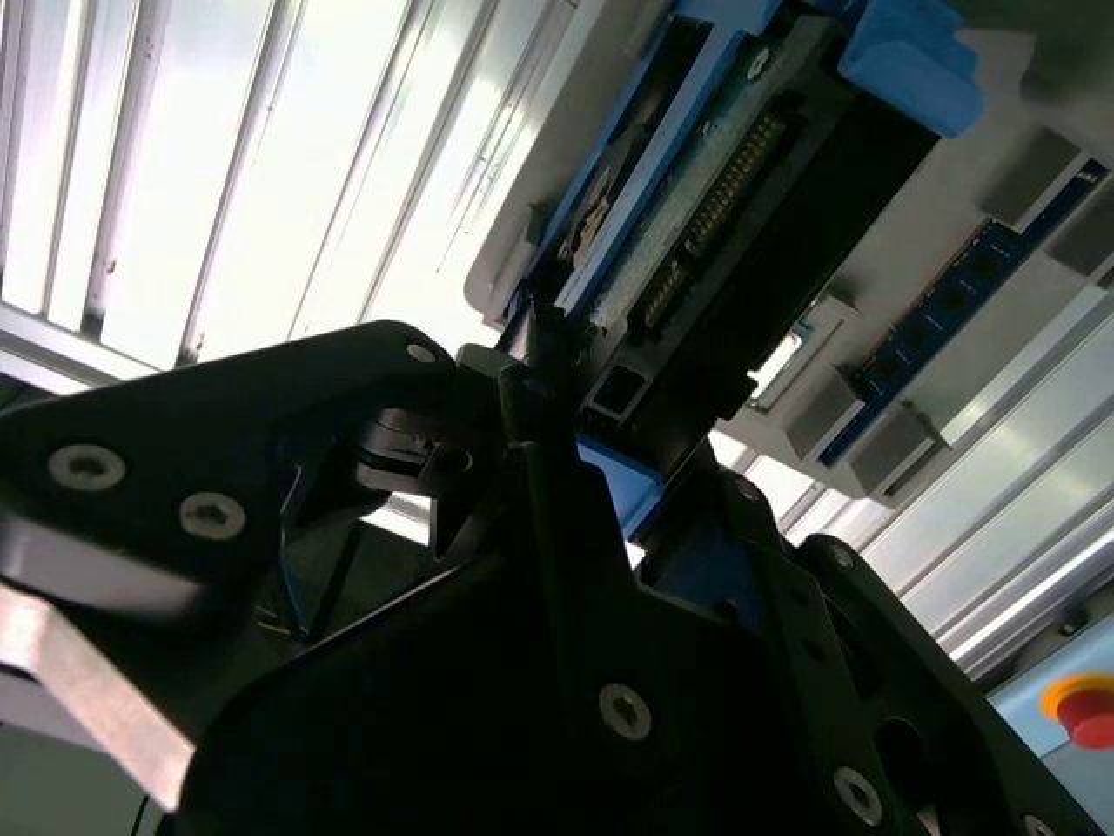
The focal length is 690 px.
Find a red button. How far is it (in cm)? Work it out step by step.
Pixel: (1085, 713)
Opposite edges: (1085, 690), (1085, 748)
Apparent span = 748 - 690 = 58 px
Physical span ≈ 2.7 cm
Depth = focal length × physical span / apparent span = 690 × 2.7 / 58 = 32.1 cm
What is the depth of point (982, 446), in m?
0.309
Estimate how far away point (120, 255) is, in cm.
27.6
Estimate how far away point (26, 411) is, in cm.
6.8
